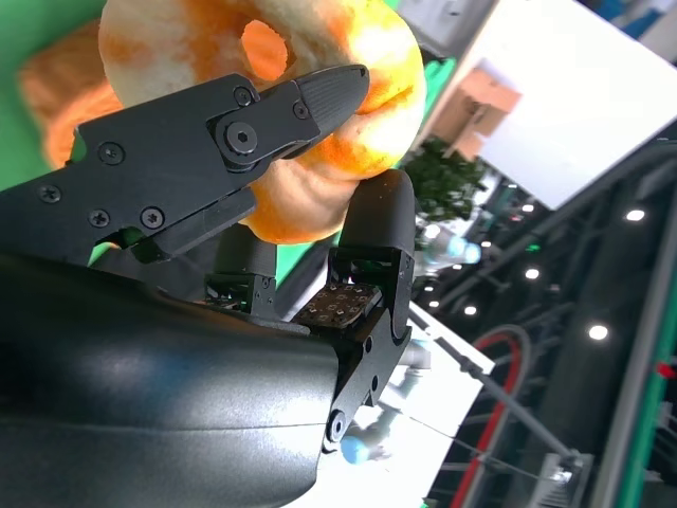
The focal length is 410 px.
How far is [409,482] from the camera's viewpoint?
1774 mm

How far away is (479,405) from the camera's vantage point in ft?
14.354

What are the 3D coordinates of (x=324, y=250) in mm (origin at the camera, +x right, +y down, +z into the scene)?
(-63, -8, 1372)

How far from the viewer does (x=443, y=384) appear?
2128mm

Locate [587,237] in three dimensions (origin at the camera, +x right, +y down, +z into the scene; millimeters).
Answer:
(2684, -167, 4481)

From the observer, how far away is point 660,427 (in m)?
2.483

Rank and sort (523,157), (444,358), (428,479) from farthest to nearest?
(523,157) → (444,358) → (428,479)

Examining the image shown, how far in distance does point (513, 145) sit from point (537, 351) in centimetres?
250.1

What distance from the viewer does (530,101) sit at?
2292mm

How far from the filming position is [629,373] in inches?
100.57

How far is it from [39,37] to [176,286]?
593 millimetres

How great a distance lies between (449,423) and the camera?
6.802 feet

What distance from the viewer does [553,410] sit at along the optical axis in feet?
10.975

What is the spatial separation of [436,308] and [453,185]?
1.796 m

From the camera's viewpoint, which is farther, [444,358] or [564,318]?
[564,318]

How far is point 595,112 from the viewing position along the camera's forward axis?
6.991ft

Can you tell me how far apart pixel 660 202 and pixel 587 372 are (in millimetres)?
1710

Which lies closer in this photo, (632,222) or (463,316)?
(632,222)

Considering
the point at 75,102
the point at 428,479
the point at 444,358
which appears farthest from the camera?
the point at 444,358

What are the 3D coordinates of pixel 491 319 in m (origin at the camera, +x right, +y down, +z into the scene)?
(1.931, 0.865, 5.351)

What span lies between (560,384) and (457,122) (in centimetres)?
248.7

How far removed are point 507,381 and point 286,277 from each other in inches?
152.47
